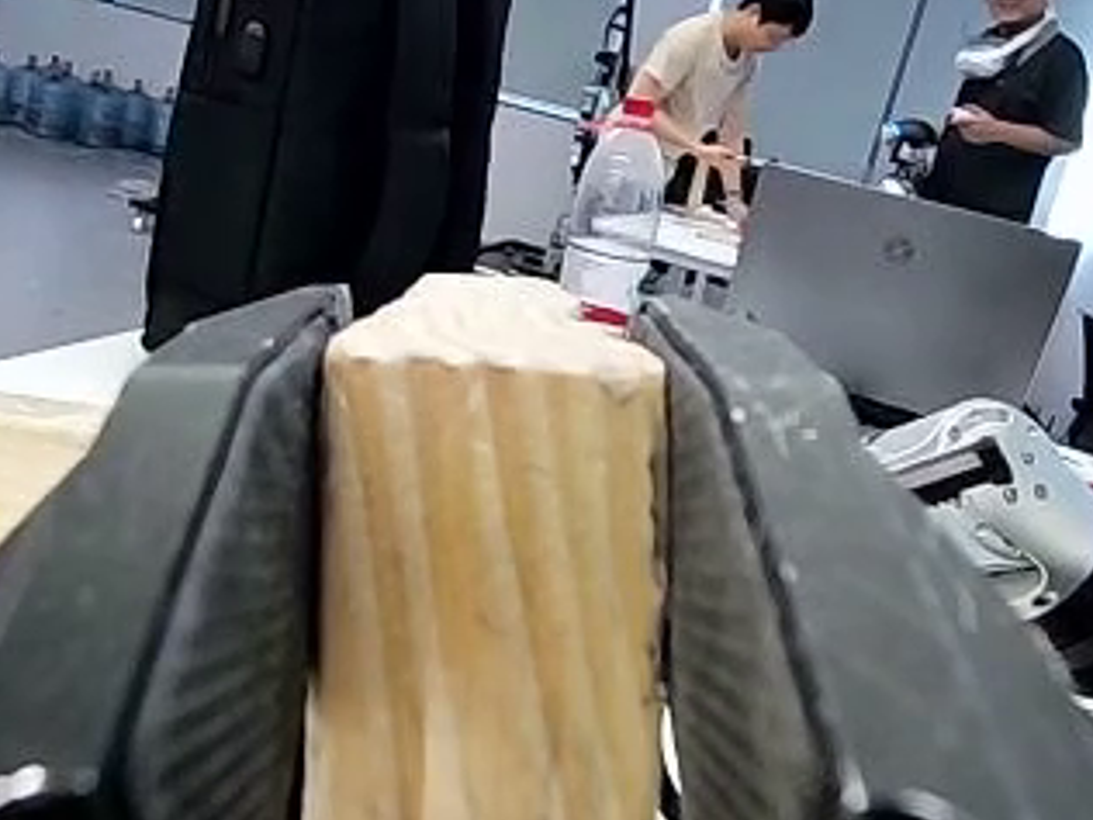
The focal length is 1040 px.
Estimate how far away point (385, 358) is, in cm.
7.9
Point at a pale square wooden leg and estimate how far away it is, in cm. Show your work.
Pixel: (485, 669)
Opposite edges: (315, 656), (654, 674)
Size in the image = √((654 - 315)² + (674 - 656)²) = 339 px
Physical size ≈ 2.7 cm
Depth = focal length · physical size / size in the image = 1040 · 2.7 / 339 = 8.3 cm
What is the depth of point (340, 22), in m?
0.789
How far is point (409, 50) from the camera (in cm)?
80.6
